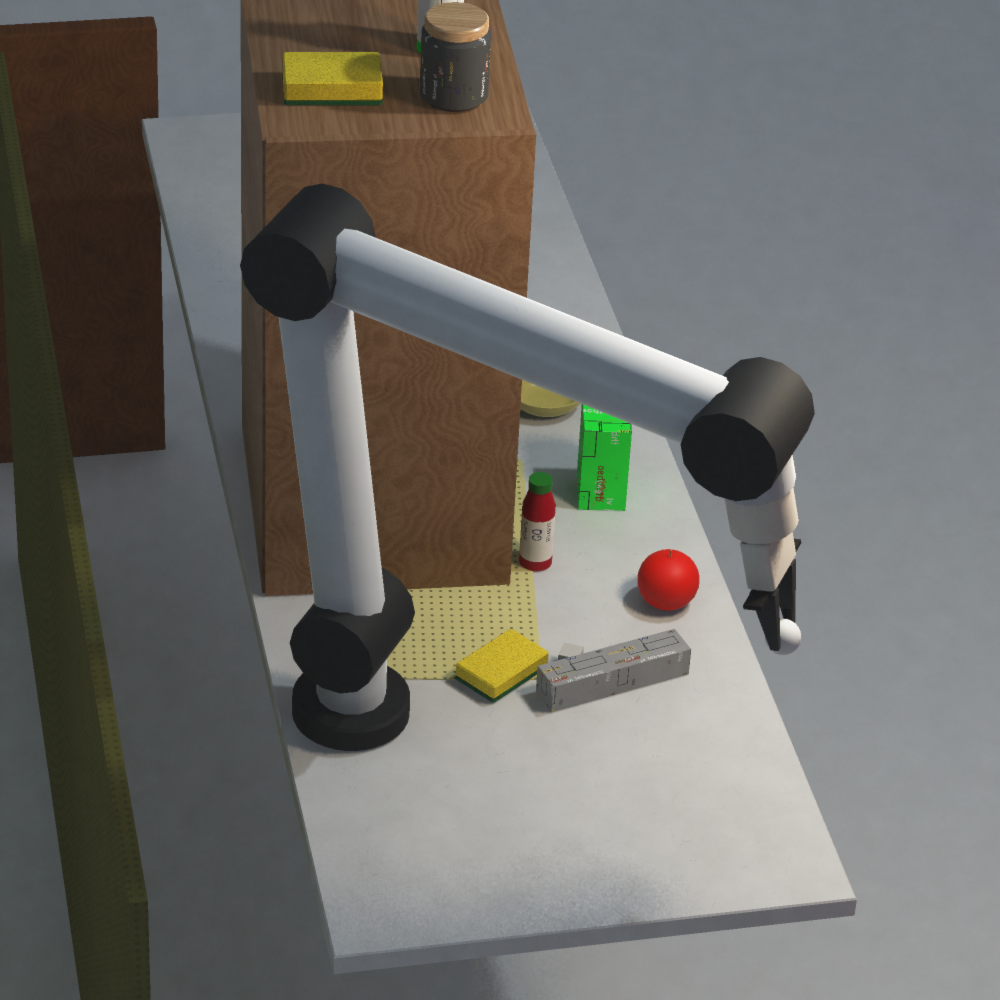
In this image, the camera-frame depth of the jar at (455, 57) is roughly three hundred seventy-eight centimetres.
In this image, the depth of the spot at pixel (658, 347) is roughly six hundred fourteen centimetres.
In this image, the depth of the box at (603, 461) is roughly four hundred twenty-eight centimetres.
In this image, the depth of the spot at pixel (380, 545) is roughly four hundred twelve centimetres.
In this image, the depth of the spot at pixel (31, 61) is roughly five hundred thirty centimetres.
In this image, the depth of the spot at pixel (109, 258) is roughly five hundred fifty-five centimetres.
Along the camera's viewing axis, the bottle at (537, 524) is four hundred seventeen centimetres out.
